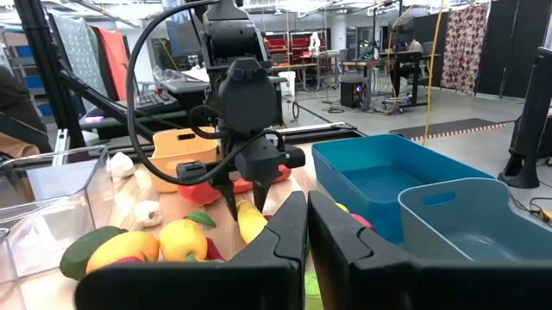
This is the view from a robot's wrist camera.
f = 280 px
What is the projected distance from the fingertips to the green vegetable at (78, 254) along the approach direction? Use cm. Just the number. 15.7
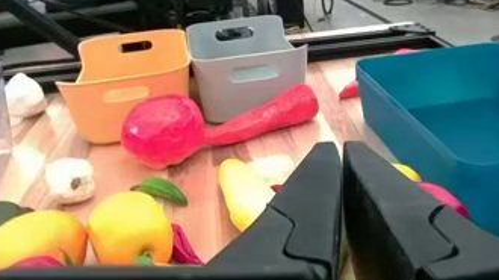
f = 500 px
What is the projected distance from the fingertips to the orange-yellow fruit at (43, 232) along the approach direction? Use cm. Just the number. 15.0
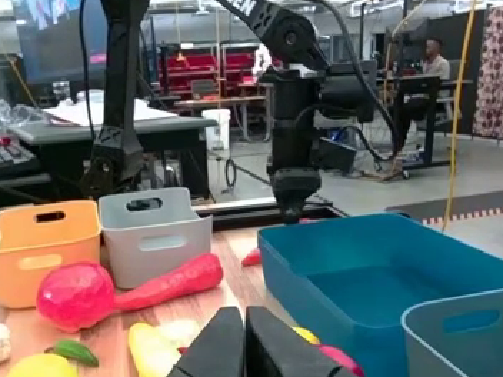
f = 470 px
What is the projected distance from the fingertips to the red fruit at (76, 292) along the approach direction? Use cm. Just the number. 33.1
